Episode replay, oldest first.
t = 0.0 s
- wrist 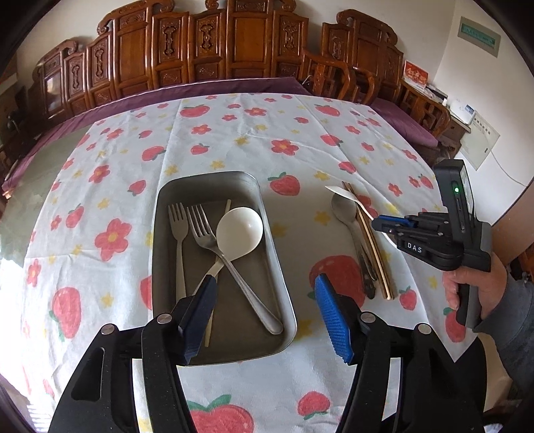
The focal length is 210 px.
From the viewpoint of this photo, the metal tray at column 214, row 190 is 26.2 cm away.
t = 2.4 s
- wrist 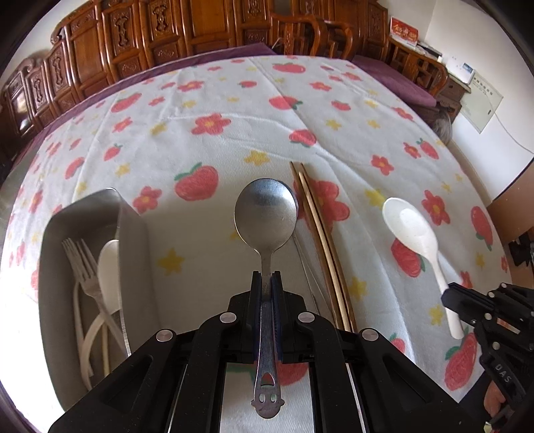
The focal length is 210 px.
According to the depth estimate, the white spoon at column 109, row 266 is 13.6 cm from the camera.
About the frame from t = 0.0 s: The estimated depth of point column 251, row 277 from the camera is 23.1 cm.
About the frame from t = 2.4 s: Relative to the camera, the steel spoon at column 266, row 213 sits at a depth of 13.4 cm.
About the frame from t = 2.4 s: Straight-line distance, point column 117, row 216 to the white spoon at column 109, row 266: 5.8 cm.
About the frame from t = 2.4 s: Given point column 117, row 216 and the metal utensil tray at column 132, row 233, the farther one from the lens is point column 117, row 216.
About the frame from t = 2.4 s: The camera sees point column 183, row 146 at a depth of 23.4 cm.
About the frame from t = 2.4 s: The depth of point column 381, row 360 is 4.9 cm.
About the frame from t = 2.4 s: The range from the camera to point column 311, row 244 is 18.1 cm.
